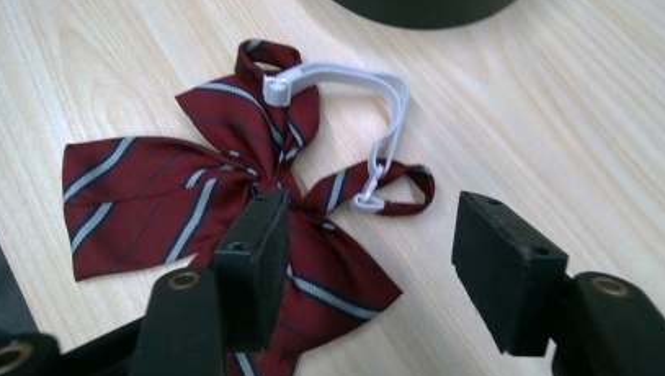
<question>So how far away from us is the spot at pixel x=257, y=200 in this picture? Use a full sentence.</question>
<answer>From the viewpoint of this photo, the spot at pixel x=257, y=200 is 9.3 centimeters away.</answer>
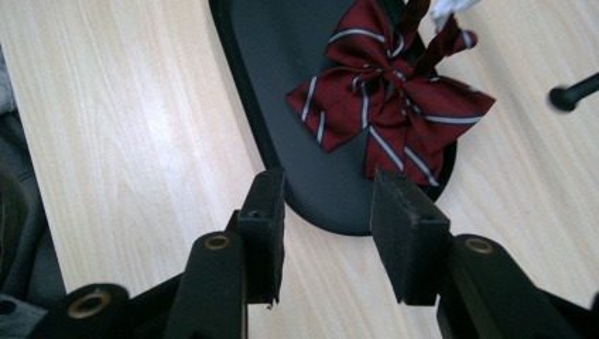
<question>So how far away from us is the bow @ x=389, y=112 in this picture? Use a full sentence.</question>
<answer>From the viewpoint of this photo, the bow @ x=389, y=112 is 25.0 centimeters away.</answer>
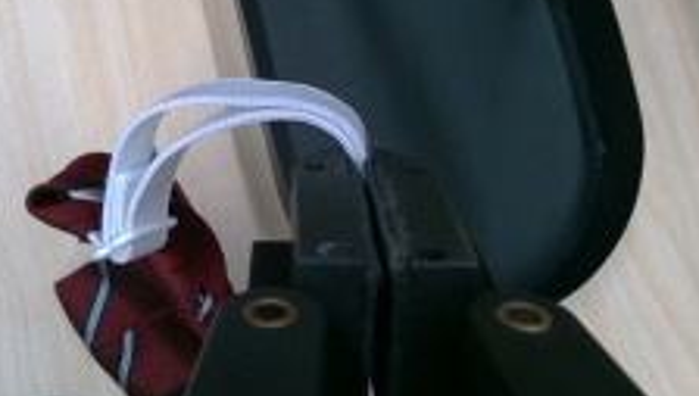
<question>So how far away from us is the spot at pixel x=263, y=51 in this picture? Use a full sentence.</question>
<answer>From the viewpoint of this photo, the spot at pixel x=263, y=51 is 28.7 centimeters away.</answer>
